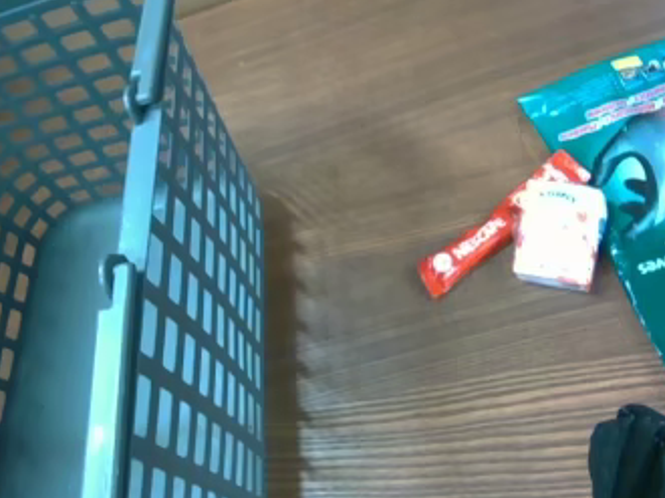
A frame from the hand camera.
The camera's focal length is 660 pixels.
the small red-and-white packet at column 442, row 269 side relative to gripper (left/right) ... right
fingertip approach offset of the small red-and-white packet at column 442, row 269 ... 371 mm
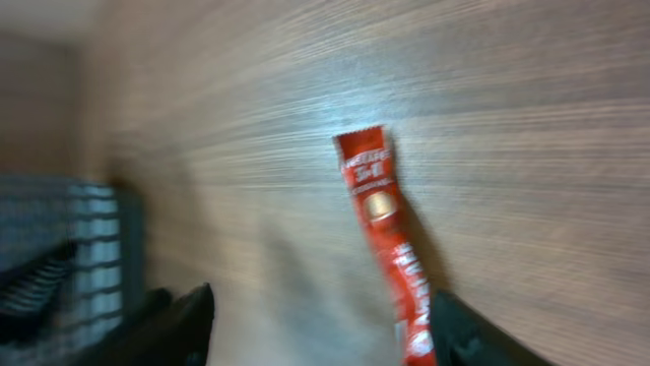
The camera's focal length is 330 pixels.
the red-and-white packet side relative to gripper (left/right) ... right
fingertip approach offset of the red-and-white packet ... 124 mm
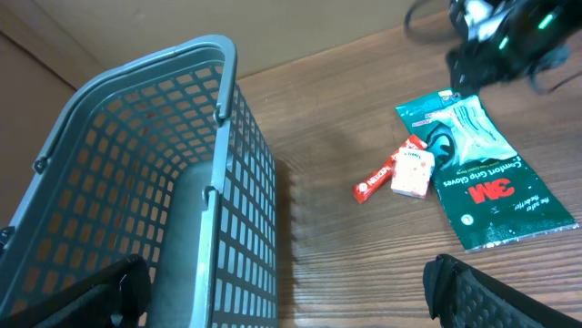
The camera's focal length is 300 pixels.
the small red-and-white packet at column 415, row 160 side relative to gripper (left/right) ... right
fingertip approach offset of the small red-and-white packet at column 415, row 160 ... 365 mm
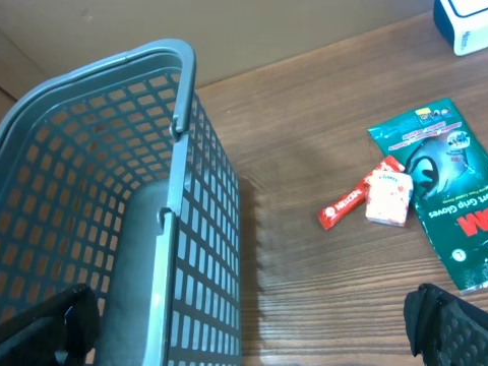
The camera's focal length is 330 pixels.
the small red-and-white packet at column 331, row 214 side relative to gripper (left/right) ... right
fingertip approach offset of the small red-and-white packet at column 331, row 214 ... 371 mm
